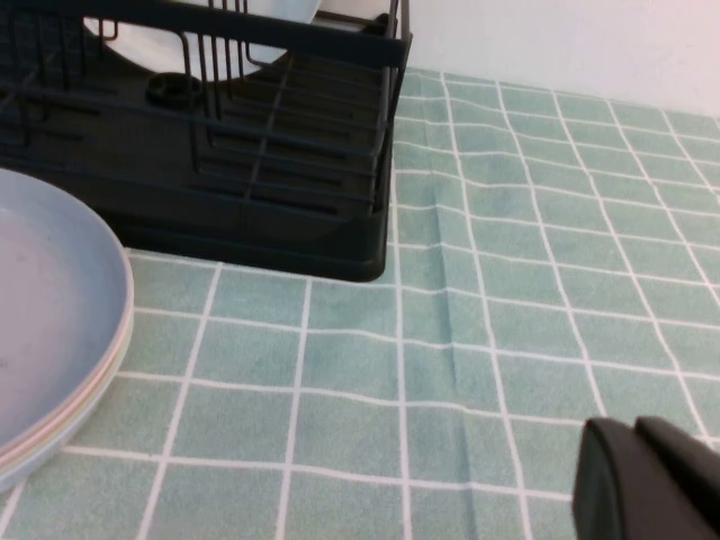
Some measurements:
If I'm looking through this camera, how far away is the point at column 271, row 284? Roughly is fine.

36 cm.

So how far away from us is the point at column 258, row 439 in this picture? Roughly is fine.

29 cm.

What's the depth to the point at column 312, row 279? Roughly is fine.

37 cm.

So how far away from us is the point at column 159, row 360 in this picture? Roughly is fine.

31 cm.

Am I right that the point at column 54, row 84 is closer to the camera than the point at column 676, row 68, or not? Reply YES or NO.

YES.

